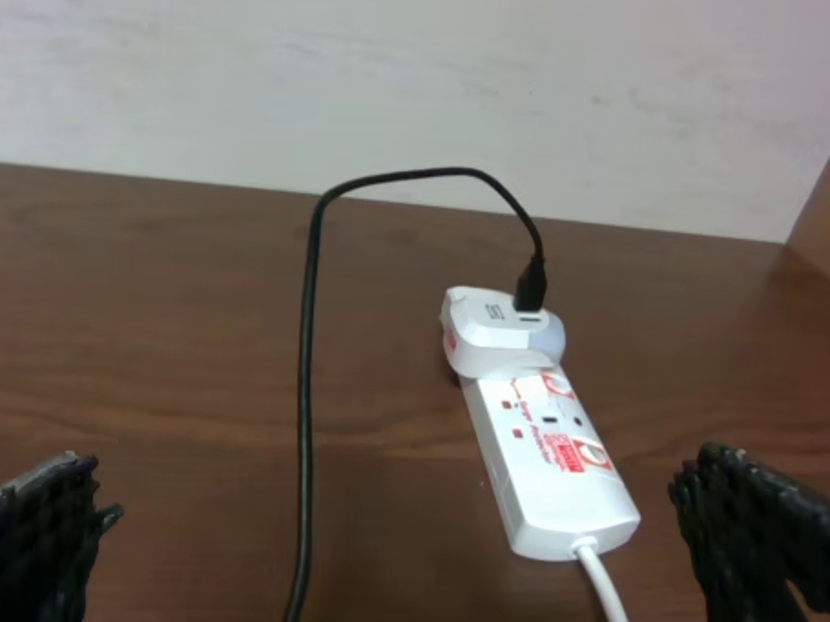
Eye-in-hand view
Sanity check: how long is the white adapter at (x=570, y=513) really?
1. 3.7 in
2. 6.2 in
2
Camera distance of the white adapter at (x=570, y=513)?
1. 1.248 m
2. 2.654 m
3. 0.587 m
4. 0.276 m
4
